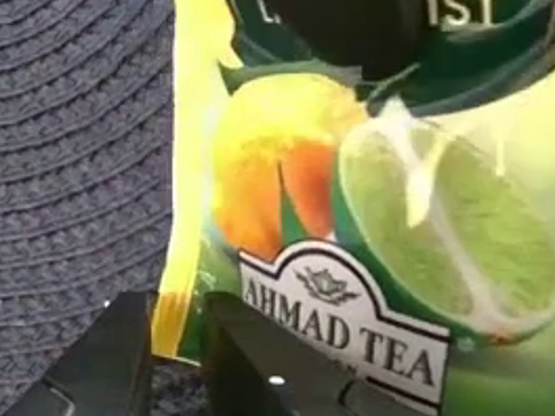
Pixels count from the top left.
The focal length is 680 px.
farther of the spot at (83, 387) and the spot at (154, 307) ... The spot at (154, 307).
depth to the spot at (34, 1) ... 4.7 inches.
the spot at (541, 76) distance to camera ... 3.1 inches.
